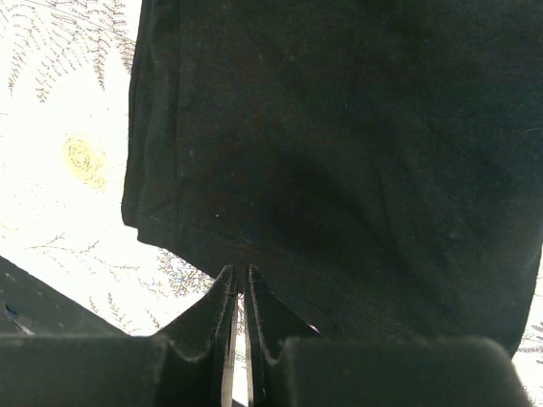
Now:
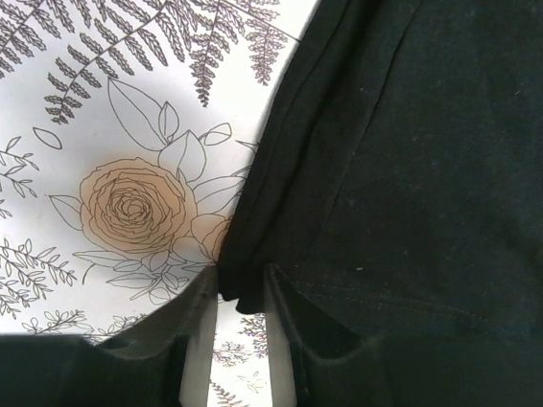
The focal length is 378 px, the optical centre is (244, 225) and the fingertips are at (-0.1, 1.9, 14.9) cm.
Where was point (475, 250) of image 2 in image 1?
[314, 209]
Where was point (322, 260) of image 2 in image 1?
[190, 205]
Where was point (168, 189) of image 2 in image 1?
[96, 147]
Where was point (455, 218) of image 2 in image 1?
[281, 174]
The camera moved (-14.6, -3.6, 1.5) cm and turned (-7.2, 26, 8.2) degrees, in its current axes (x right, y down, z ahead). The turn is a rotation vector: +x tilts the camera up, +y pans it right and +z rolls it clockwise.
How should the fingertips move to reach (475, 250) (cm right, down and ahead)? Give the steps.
Same point in image 1: (314, 209)
Lens distortion: small
Corrected for the turn = (314, 209) rotated by (7.2, -26, -8.2) degrees = (132, 162)
Shift in x = 132 - 475 = -343 px
Pixels from centre = 132 - 244 = -112 px
Depth = (focal length · move right - pixels from centre · move ahead) / shift = (378 · (-14.6) - (-112) · 1.5) / (-343) = (-5518.8 - (-168)) / (-343) = -5350.8 / (-343) = 15.6 cm
Right of the camera ≈ 9.7 cm
Down from the camera ≈ 1.0 cm
Offset = (right, down, depth) - fingertips = (9.7, 1.0, 15.6) - (-0.1, 1.9, 14.9) = (9.8, -0.9, 0.7) cm
Between the fingers? no
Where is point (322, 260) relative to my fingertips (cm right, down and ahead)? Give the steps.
Same point in image 1: (190, 205)
Lens distortion: small
Corrected for the turn = (190, 205) rotated by (7.2, -26, -8.2) degrees = (-21, 171)
Shift in x = -21 - 322 = -343 px
Pixels from centre = -21 - 244 = -265 px
Depth = (focal length · move right - pixels from centre · move ahead) / shift = (378 · (-14.6) - (-265) · 1.5) / (-343) = (-5518.8 - (-397.5)) / (-343) = -5121.3 / (-343) = 14.9 cm
Right of the camera = (x - centre x) · depth / focal length = (322 - 244) · 14.9 / 378 = 3.1 cm
Down from the camera = (y - centre y) · depth / focal length = (260 - 225) · 14.9 / 378 = 1.4 cm
Offset = (right, down, depth) - fingertips = (3.1, 1.4, 14.9) - (-0.1, 1.9, 14.9) = (3.2, -0.5, 0.0) cm
Between the fingers? maybe
